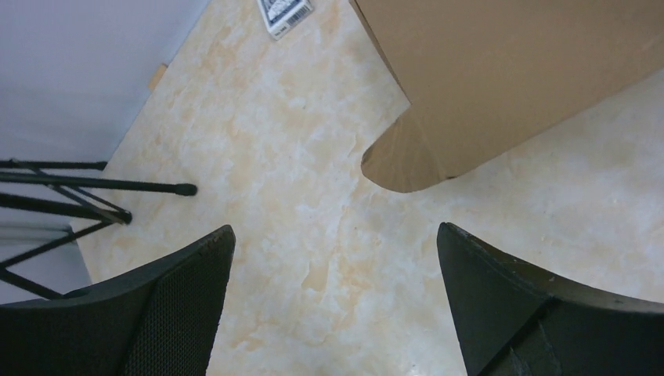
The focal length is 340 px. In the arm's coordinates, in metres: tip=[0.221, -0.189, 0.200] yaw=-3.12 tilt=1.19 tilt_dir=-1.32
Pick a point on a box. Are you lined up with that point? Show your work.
Box: at (501, 66)
Where the gripper would land if lowered vertically: (439, 256)
Offset right in the image ≈ 0.072 m
Offset up in the image ≈ 0.096 m
Image right, in the arm's axes = (cos(yaw), sin(yaw)) = (cos(-3.12), sin(-3.12)) = (-1.000, -0.022)
Image up, in the arm's axes = (-sin(yaw), cos(yaw)) = (0.022, -1.000)
Move = offset right × image right + offset up × image up = 0.072 × (-1.000, -0.022) + 0.096 × (0.022, -1.000) = (-0.070, -0.098) m
Goal = tip + move = (0.221, -0.189) + (-0.070, -0.098) = (0.151, -0.287) m
Distance to move = √((-0.070)² + (-0.098)²) = 0.120 m
Lined up (within 0.02 m)? 0.120 ≥ 0.02, so no
